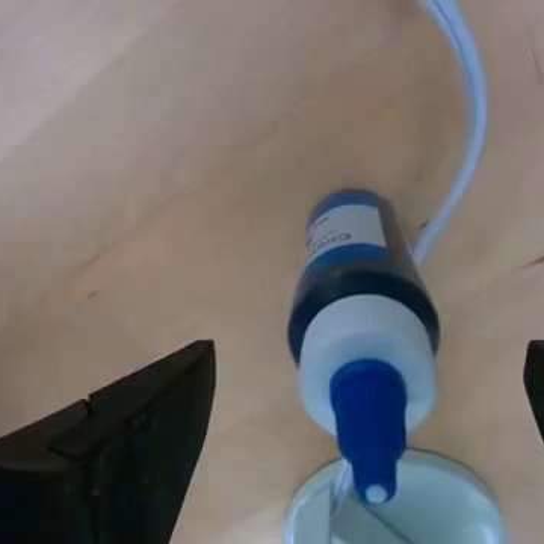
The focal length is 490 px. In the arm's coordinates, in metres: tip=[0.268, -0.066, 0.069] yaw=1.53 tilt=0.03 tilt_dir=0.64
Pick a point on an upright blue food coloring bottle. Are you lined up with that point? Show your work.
Upright blue food coloring bottle: at (360, 327)
Where the gripper would land: (355, 363)
Offset right in the picture: about -0.001 m
Offset up in the picture: about 0.016 m
Picture right, in the arm's axes = (cos(yaw), sin(yaw)) = (cos(1.53), sin(1.53)) = (0.041, 0.999)
Picture up, in the arm's axes = (-sin(yaw), cos(yaw)) = (-0.999, 0.041)
Move = offset right * picture right + offset up * picture up = -0.001 * (0.041, 0.999) + 0.016 * (-0.999, 0.041) = (-0.016, 0.000) m
Target = tip + move = (0.268, -0.066) + (-0.016, 0.000) = (0.252, -0.066) m
Distance to move = sqrt((-0.016)^2 + 0.000^2) = 0.016 m
Lined up (within 0.02 m)? 0.016 < 0.02, so yes
